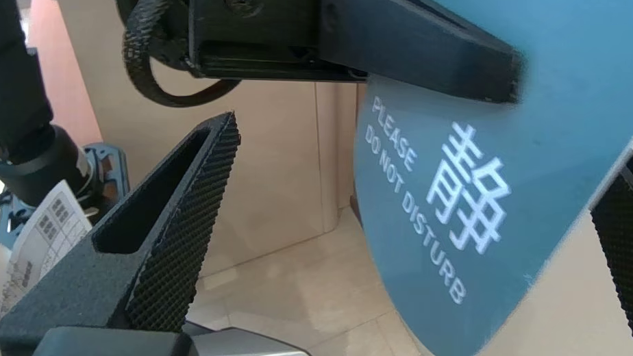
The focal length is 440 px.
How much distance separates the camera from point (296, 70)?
0.153 meters

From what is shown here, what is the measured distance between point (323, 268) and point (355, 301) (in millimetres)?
112

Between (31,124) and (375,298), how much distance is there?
2.340 feet

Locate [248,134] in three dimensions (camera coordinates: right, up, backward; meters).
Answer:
(-0.126, 0.083, -0.849)

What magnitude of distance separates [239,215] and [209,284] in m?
0.210

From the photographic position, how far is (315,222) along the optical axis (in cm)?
107.5

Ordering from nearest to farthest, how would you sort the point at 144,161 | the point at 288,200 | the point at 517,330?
the point at 517,330, the point at 144,161, the point at 288,200

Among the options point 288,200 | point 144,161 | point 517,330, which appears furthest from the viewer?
point 288,200

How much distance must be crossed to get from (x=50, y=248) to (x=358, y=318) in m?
0.721

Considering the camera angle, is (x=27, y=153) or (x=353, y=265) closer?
(x=27, y=153)

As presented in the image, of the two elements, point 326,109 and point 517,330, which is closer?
point 517,330

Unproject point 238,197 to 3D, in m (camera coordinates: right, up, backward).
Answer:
(-0.156, -0.039, -0.934)

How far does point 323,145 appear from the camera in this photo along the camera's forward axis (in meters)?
0.949

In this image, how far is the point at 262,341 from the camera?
73.1 centimetres

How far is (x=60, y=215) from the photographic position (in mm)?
332

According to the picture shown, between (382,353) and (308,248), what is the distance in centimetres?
30.1

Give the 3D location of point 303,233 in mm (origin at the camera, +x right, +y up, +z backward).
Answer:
(-29, -133, -1095)

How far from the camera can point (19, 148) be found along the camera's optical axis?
48.9 cm

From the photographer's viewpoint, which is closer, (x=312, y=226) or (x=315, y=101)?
(x=315, y=101)

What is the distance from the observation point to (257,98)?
0.807 metres

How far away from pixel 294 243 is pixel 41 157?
668mm

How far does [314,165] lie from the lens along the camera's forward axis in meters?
0.972

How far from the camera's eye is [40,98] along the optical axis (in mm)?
480
